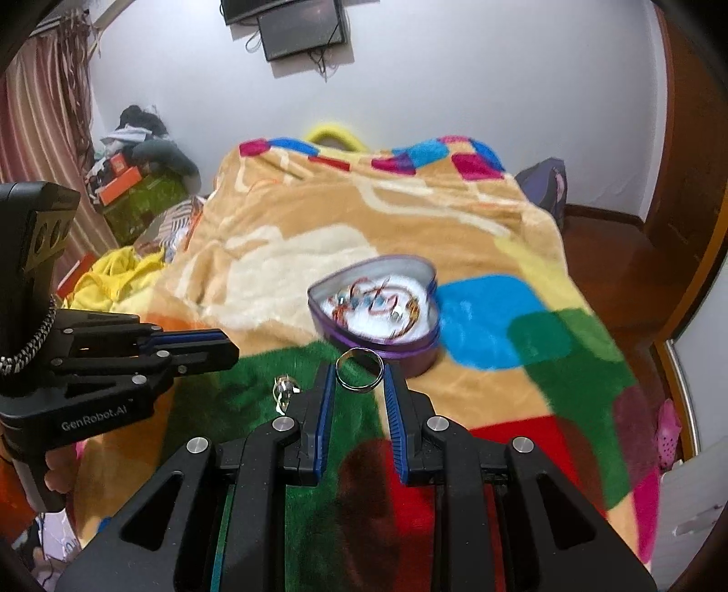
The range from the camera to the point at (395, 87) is 41 inches.
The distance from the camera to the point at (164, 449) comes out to 5 inches.
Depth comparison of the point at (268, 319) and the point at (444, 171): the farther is the point at (444, 171).
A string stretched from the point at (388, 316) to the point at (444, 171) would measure 21 inches.
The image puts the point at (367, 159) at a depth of 28 inches.
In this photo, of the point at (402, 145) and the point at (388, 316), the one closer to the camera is the point at (388, 316).
